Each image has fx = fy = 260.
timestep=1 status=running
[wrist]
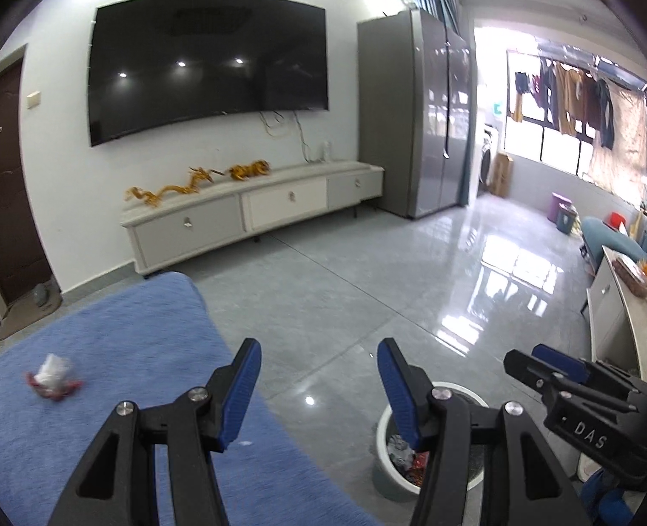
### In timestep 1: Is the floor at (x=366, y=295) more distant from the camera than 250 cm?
No.

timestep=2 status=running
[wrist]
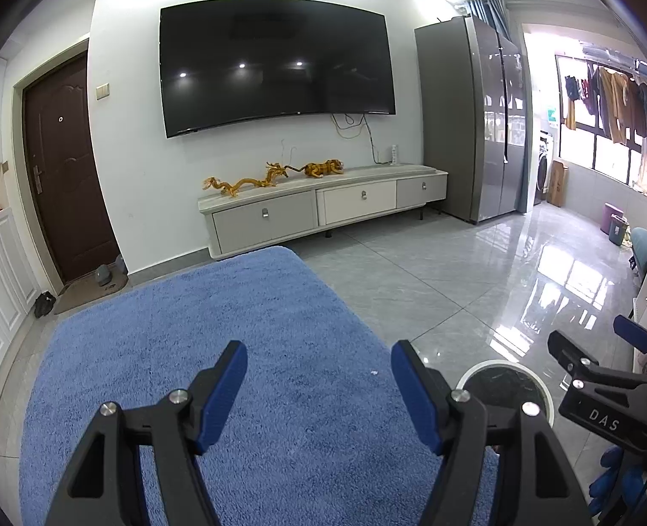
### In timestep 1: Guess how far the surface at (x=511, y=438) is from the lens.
Approximately 4.9 cm.

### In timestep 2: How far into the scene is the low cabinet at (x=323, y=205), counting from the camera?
Approximately 149.6 cm.

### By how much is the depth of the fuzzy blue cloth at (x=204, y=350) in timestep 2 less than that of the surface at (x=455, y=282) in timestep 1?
94.7 cm.

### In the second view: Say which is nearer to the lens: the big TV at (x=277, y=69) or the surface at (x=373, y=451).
The surface at (x=373, y=451).

